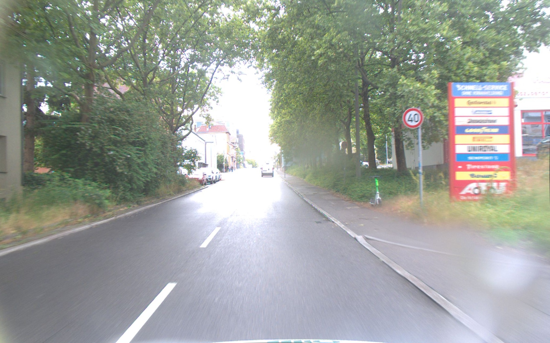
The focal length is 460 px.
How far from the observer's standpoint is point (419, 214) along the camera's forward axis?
13.0 metres

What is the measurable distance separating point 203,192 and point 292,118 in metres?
10.1

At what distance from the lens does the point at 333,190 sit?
94.0 ft

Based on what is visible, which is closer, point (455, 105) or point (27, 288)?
point (27, 288)

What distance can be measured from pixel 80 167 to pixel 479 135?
513 inches

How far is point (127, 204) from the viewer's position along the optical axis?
16.8 meters

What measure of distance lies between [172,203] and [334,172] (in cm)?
1749

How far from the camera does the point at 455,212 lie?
38.0ft

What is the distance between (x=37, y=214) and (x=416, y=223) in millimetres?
9931

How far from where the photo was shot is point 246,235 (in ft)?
35.3

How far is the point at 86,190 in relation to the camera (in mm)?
13713

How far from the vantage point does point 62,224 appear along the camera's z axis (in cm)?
1135

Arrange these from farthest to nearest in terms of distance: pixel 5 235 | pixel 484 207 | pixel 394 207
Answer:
1. pixel 394 207
2. pixel 484 207
3. pixel 5 235

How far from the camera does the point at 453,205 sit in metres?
12.4

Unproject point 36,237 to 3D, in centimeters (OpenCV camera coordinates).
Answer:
(-500, 134, 952)

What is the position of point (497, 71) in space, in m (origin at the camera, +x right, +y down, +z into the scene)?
(8.89, -3.79, 18.85)

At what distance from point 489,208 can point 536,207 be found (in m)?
0.99

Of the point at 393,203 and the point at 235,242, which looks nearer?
the point at 235,242

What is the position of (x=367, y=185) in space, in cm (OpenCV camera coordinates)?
(406, 73, 2133)

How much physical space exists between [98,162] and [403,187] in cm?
1202

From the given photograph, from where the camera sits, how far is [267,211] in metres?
16.5

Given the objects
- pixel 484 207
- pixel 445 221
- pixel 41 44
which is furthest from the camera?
pixel 41 44

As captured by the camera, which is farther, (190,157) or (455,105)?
(190,157)
